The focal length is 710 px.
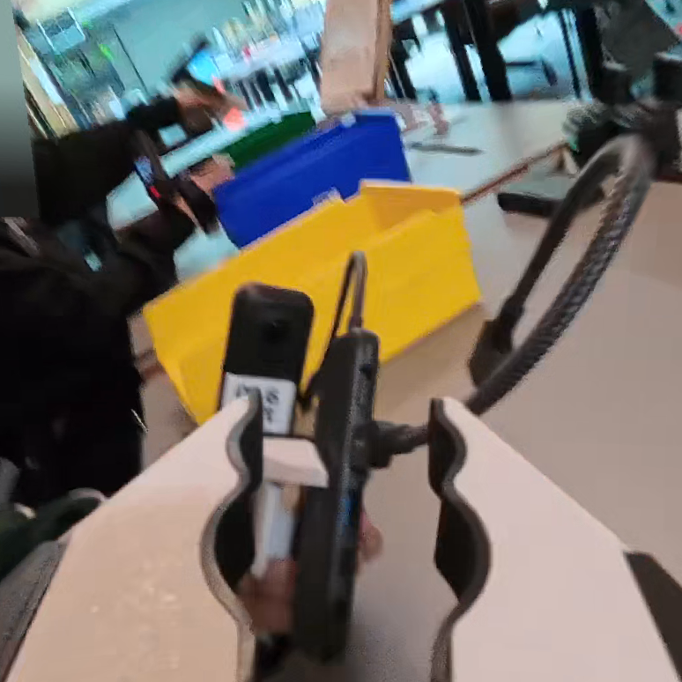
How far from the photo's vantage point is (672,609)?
0.258ft

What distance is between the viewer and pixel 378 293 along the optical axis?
623 mm

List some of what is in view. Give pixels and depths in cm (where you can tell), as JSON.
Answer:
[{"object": "hub", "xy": [332, 532], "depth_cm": 23.9}, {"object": "blue bin", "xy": [309, 166], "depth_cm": 107.0}, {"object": "yellow bin", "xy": [328, 276]}, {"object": "braided cable", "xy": [578, 294]}]

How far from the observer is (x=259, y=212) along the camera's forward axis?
1.08 meters

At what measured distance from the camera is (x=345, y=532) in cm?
23.9
